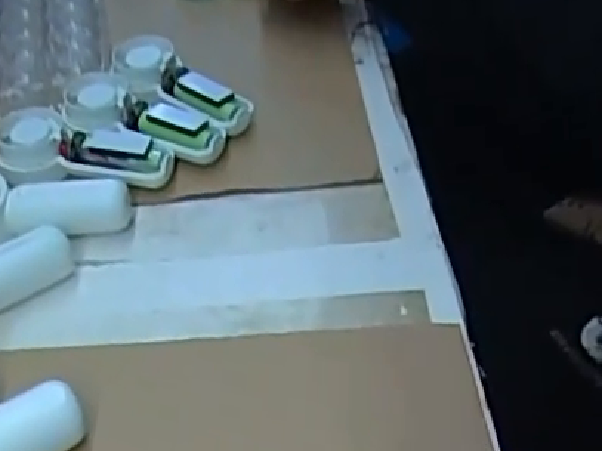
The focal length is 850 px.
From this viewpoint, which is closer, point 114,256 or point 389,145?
point 114,256

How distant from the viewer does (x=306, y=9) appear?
61.0 cm

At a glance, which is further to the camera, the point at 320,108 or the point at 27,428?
the point at 320,108

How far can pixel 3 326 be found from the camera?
0.42 m

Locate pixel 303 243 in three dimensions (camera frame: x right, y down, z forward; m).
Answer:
(0.001, 0.009, 0.454)

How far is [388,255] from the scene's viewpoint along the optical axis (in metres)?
0.45

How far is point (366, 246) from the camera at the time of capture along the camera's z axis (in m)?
0.46

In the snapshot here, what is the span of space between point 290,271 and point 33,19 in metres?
0.33

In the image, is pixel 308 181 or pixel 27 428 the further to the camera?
pixel 308 181

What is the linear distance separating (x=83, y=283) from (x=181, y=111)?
12.4 cm

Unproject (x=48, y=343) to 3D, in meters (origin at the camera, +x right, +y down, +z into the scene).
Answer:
(-0.126, 0.059, 0.414)

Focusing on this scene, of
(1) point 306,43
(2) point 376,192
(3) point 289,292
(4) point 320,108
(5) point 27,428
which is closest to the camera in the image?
(5) point 27,428

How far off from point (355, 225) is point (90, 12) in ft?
1.01

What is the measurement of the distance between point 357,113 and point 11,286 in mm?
239

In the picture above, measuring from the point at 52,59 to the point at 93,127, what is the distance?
4.50 inches

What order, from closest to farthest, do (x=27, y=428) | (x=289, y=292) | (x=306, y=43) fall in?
(x=27, y=428)
(x=289, y=292)
(x=306, y=43)

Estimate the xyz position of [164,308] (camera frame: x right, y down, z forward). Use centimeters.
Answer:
(-6.9, 4.2, 43.0)

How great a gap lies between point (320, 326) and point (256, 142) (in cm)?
14.3

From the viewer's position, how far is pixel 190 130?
1.635 ft

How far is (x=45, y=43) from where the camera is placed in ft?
1.97

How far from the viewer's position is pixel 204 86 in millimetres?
520

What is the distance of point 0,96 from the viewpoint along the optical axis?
554mm

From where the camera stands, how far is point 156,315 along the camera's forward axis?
0.43 meters
